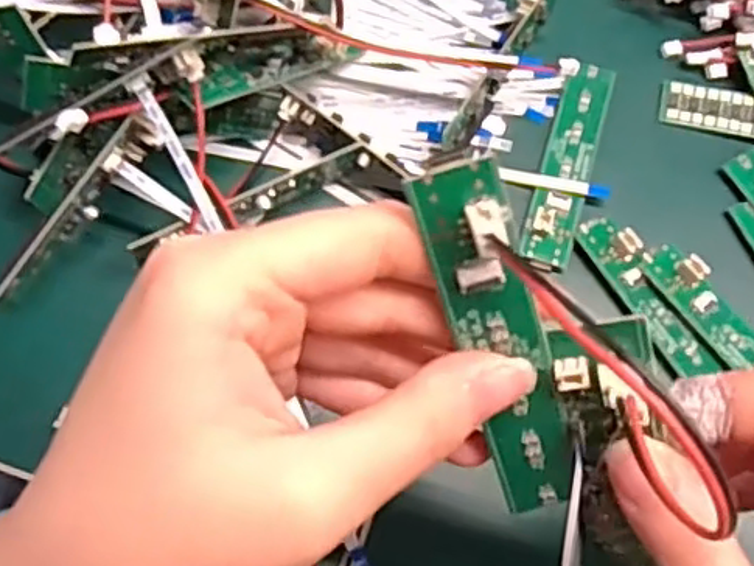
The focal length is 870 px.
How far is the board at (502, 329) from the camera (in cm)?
17.5
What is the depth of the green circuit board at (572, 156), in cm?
31.4
